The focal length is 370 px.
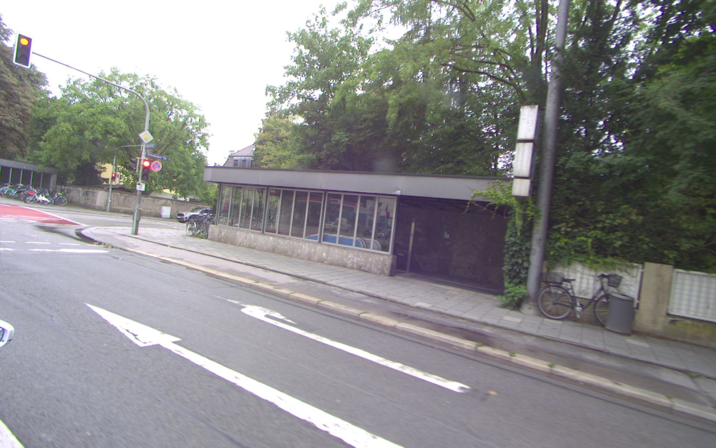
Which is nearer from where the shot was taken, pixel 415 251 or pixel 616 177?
pixel 616 177

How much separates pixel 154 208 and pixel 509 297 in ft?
116

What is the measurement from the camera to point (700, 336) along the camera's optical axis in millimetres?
7238

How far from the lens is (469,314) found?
7644 mm

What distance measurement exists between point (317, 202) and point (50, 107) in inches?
1152

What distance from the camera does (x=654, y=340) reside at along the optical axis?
23.7 ft

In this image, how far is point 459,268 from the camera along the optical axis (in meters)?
14.2

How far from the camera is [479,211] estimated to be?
13880 mm

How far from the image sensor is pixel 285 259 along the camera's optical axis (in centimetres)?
1266

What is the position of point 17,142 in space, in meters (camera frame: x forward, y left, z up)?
(42.87, 39.88, 10.23)

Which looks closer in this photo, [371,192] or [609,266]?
[609,266]

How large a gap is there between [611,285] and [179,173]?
38009 mm

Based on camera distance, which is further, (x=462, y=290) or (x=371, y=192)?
(x=371, y=192)

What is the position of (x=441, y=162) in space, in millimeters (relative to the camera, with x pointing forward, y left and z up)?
(16074, -3582, 2997)

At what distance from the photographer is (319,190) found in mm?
13104

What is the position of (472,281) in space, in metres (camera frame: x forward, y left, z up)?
(12.97, -3.97, -1.61)

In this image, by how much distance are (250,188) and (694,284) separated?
15688 millimetres

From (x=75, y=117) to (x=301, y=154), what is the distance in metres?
22.9

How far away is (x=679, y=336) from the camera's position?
740cm

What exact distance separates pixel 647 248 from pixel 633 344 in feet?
7.31

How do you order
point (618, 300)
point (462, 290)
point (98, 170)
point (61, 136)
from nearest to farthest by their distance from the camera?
point (618, 300)
point (462, 290)
point (61, 136)
point (98, 170)

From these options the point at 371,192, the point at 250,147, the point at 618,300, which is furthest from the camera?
the point at 250,147

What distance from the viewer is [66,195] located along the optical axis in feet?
114
